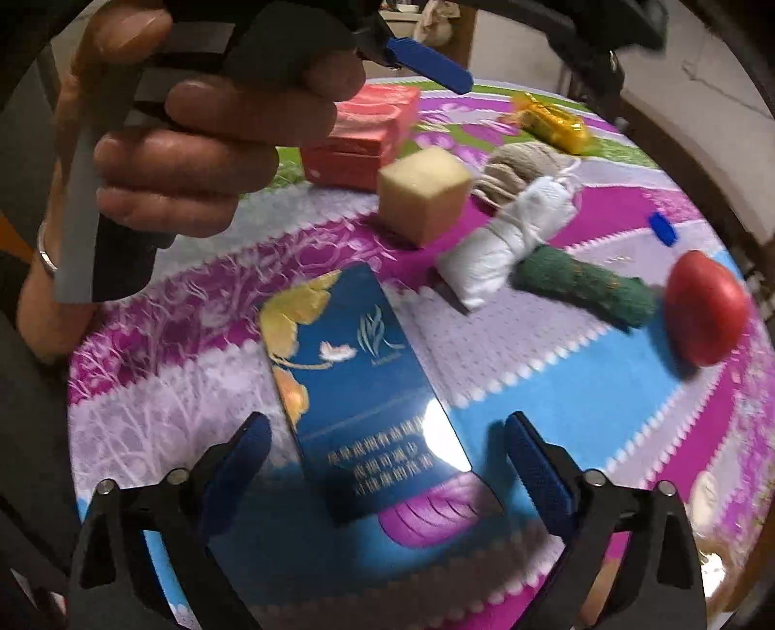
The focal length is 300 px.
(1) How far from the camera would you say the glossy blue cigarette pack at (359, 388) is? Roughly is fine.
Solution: approximately 14 cm
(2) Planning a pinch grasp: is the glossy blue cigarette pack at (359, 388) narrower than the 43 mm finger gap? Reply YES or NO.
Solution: NO
